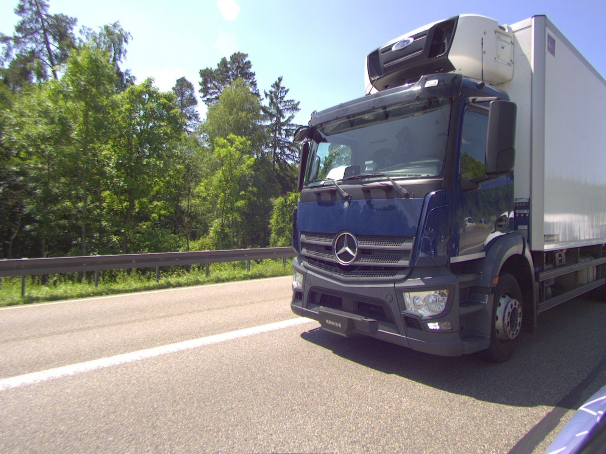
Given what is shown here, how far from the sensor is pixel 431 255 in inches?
140

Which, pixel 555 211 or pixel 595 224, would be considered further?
pixel 595 224

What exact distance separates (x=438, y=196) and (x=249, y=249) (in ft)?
23.9

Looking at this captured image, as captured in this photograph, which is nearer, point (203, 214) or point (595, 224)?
point (595, 224)

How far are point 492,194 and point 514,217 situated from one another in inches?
47.2

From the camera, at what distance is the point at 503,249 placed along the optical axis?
3.98 m

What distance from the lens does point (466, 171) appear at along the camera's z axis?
4322mm

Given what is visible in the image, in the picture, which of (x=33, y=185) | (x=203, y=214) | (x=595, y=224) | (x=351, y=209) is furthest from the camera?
(x=203, y=214)

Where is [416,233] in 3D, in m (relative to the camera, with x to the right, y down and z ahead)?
(1.08, 0.06, 3.65)

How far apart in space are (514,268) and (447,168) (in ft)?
6.75

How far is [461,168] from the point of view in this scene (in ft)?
14.3

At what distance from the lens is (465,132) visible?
188 inches

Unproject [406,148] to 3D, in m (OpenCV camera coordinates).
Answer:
(1.45, -1.06, 5.33)

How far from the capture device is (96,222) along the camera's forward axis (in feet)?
63.1

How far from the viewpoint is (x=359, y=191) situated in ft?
13.7

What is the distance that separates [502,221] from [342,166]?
1.82 meters

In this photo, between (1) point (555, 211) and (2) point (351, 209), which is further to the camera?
(1) point (555, 211)

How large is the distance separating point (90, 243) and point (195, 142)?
17188mm

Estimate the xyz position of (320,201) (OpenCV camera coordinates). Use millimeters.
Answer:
(212, -311, 4687)

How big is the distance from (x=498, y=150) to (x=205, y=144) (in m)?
32.6

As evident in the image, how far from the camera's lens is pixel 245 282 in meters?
9.35

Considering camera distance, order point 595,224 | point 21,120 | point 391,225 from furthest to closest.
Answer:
point 21,120 → point 595,224 → point 391,225

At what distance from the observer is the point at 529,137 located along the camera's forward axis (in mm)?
4768
